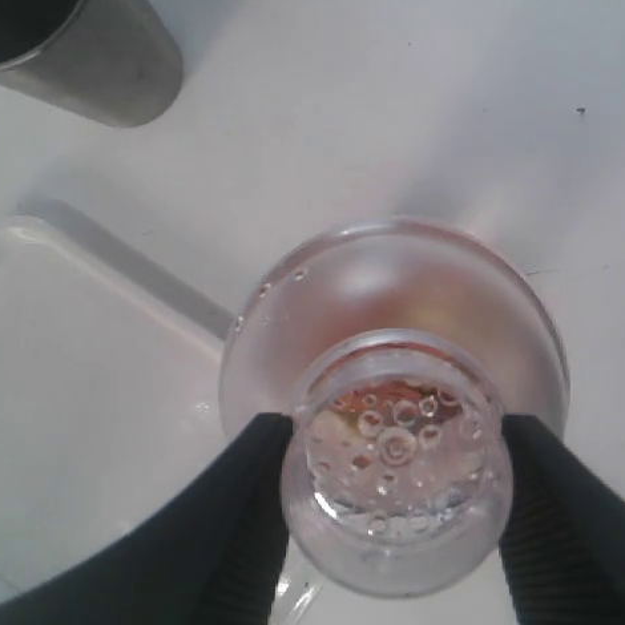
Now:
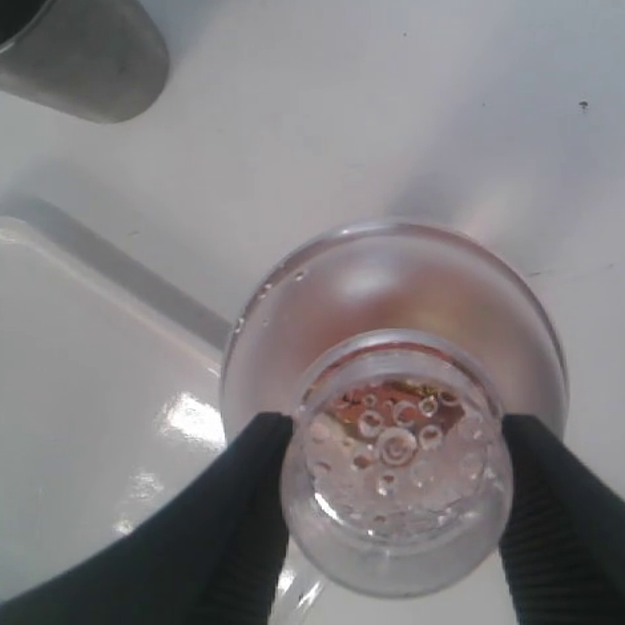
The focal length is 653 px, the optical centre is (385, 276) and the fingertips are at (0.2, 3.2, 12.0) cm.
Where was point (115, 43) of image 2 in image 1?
[133, 49]
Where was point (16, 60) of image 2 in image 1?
[42, 66]
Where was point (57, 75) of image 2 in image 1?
[80, 81]
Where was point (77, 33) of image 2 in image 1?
[100, 41]
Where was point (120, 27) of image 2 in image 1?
[139, 34]
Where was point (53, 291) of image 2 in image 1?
[71, 288]
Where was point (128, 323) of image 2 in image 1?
[142, 320]
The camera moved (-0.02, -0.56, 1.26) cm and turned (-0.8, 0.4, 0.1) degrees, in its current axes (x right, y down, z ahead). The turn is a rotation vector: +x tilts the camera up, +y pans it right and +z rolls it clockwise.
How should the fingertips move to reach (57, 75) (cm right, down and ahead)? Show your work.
Same point in image 1: (80, 81)
Lens distortion: small
Without the rotation = (80, 81) rotated by (0.8, -0.4, -0.1) degrees = (73, 71)
Parallax in x = 73 - 57 = 16 px
Pixels from centre = 73 - 385 = -312 px
Depth = (focal length × move right - pixels from centre × move ahead) / parallax = (653 × (-0.02) - (-312) × 1.26) / 16 = (-13.06 - (-393.12)) / 16 = 380.06 / 16 = 23.8 cm
Right of the camera ≈ -11.8 cm
Down from the camera ≈ -7.2 cm
Offset = (right, down, depth) - fingertips = (-11.8, -7.2, 23.8) - (0.2, 3.2, 12.0) = (-12.0, -10.4, 11.8) cm
Between the fingers? no
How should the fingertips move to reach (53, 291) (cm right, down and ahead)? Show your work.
Same point in image 1: (71, 288)
Lens distortion: small
Without the rotation = (71, 288) rotated by (0.8, -0.4, -0.1) degrees = (65, 279)
Parallax in x = 65 - 53 = 12 px
Pixels from centre = 65 - 385 = -320 px
Depth = (focal length × move right - pixels from centre × move ahead) / parallax = (653 × (-0.02) - (-320) × 1.26) / 12 = (-13.06 - (-403.2)) / 12 = 390.14 / 12 = 32.5 cm
Right of the camera ≈ -16.3 cm
Down from the camera ≈ 0.8 cm
Offset = (right, down, depth) - fingertips = (-16.3, 0.8, 32.5) - (0.2, 3.2, 12.0) = (-16.5, -2.4, 20.5) cm
Between the fingers? no
